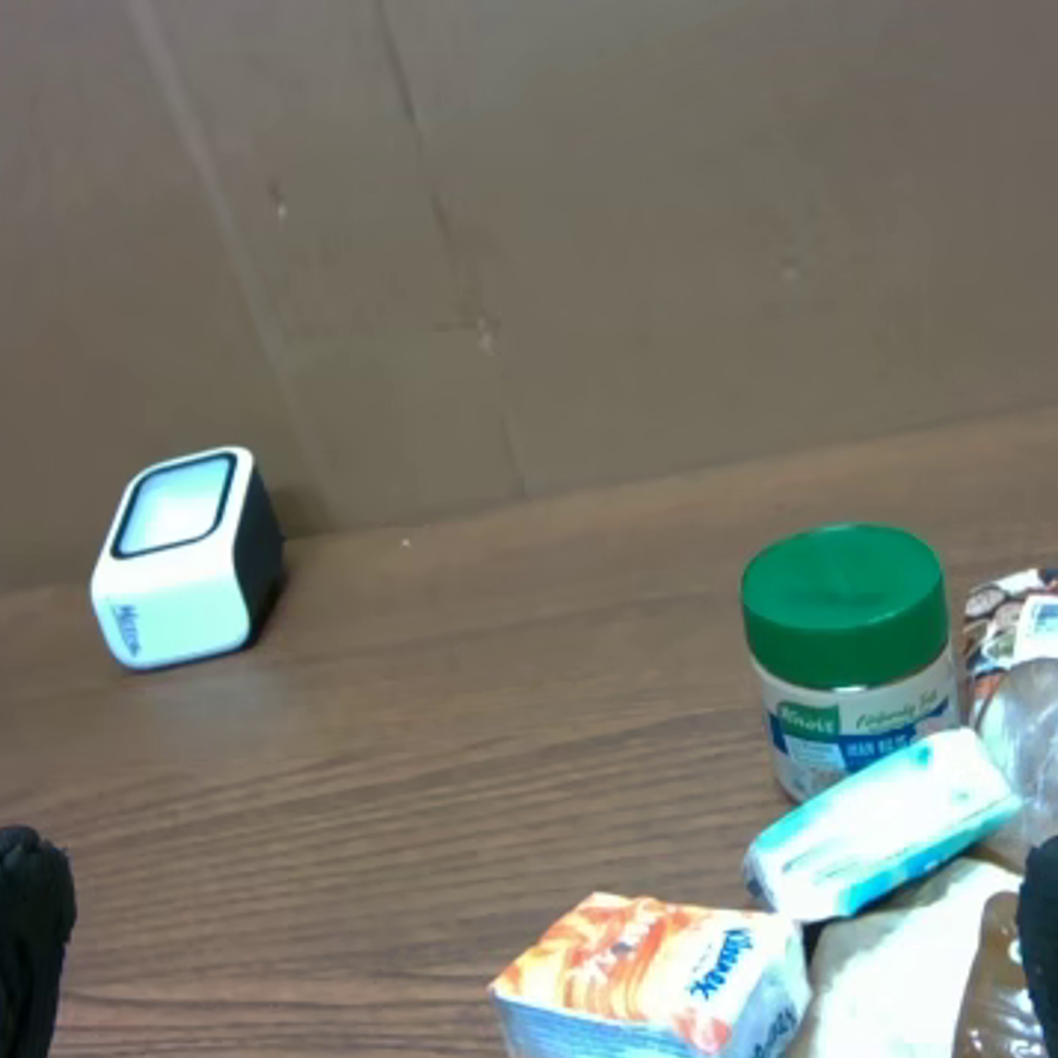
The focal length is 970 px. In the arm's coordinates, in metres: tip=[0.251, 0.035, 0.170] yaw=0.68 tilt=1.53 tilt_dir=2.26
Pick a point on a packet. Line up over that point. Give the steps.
Packet: pixel (653, 982)
Spot straight below the gripper: below the image
Gap right in the image ≈ -0.013 m
Gap up in the image ≈ 0.097 m
Image right, in the arm's axes = (cos(yaw), sin(yaw)) = (cos(0.68), sin(0.68)) = (0.778, 0.629)
Image up, in the arm's axes = (-sin(yaw), cos(yaw)) = (-0.629, 0.778)
Move = gap right * image right + gap up * image up = -0.013 * (0.778, 0.629) + 0.097 * (-0.629, 0.778) = (-0.071, 0.067) m
Goal = tip + move = (0.251, 0.035) + (-0.071, 0.067) = (0.180, 0.102) m
Length of the move = sqrt((-0.071)^2 + 0.067^2) = 0.098 m
Already lined up (within 0.02 m)? 0.098 >= 0.02, so no
